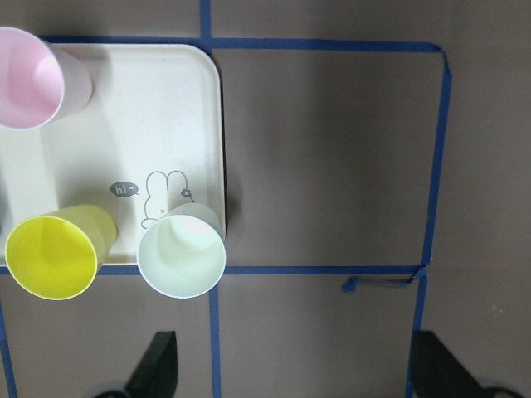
Laterally, the yellow cup at 51,263 lies away from the gripper tips by 218 mm left.
The left/right gap between the gripper fingers and the white cup at 180,256 measures 104 mm left.
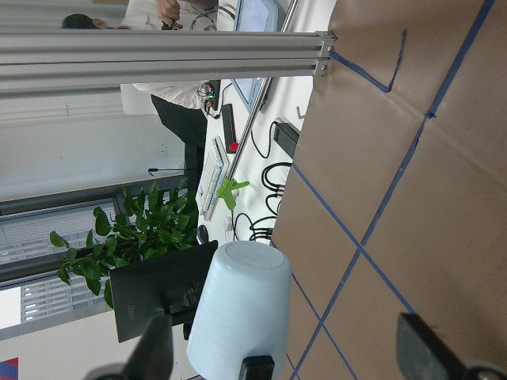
Laterally, the cup at 238,309 lies away from the gripper tips by 24 mm left.
